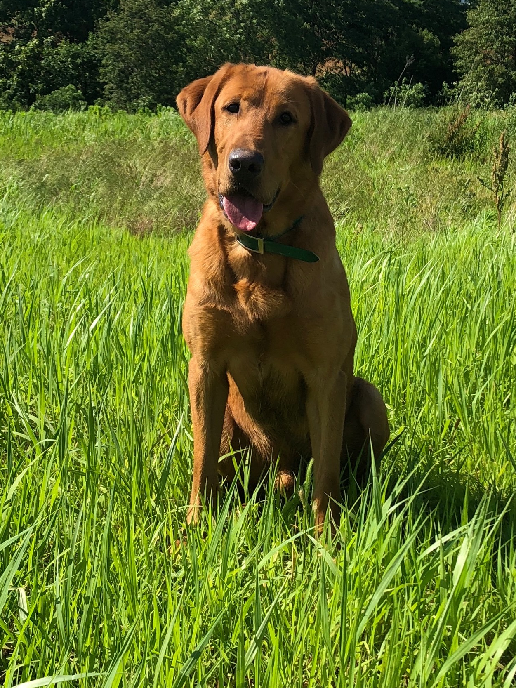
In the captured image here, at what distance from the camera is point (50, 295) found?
11.4ft

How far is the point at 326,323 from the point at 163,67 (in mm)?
28988

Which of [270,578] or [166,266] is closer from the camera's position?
[270,578]

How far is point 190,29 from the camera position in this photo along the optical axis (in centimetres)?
3073

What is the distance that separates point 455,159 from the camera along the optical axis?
9674mm

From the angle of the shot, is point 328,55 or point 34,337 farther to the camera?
point 328,55

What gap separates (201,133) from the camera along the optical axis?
2.46 meters

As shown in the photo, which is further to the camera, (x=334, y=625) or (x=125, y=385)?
(x=125, y=385)

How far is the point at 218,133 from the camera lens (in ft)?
7.88

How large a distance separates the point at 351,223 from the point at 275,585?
16.4 feet

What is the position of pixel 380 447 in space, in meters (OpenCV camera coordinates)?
(0.44, 0.37, 2.45)

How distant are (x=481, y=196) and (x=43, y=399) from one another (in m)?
6.28

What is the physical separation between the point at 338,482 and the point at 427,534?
15.0 inches

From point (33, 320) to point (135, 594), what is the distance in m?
1.71

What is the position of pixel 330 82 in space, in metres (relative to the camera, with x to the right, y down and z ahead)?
(3.57, -12.92, 34.59)

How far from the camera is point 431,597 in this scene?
1605mm

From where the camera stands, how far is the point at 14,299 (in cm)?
328

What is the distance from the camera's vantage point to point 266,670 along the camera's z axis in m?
1.36

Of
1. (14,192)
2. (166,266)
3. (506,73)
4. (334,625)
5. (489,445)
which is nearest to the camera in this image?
(334,625)

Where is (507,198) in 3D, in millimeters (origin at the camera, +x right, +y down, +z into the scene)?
(2372, -1383, 6657)

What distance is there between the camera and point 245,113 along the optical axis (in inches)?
91.4

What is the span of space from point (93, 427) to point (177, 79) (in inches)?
1139

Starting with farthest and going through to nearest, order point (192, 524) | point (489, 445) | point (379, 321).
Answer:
1. point (379, 321)
2. point (489, 445)
3. point (192, 524)
